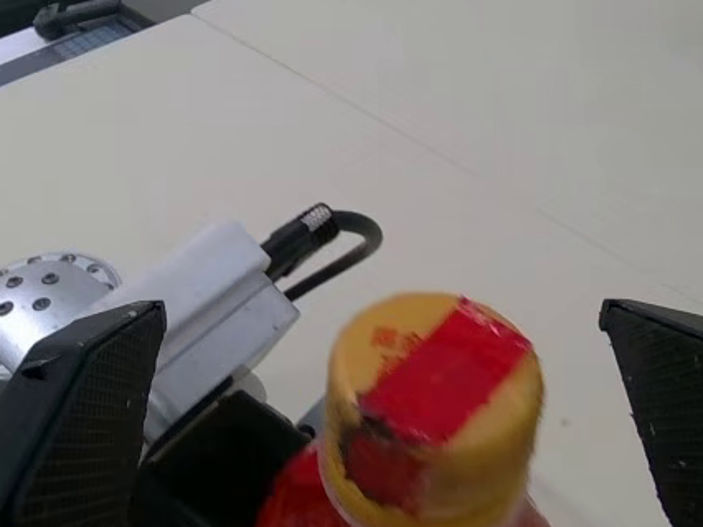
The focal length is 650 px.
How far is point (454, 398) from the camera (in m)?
0.080
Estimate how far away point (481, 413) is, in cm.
8.0
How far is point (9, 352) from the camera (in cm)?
19.7
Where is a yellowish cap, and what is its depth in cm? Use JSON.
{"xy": [433, 407], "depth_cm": 7.8}
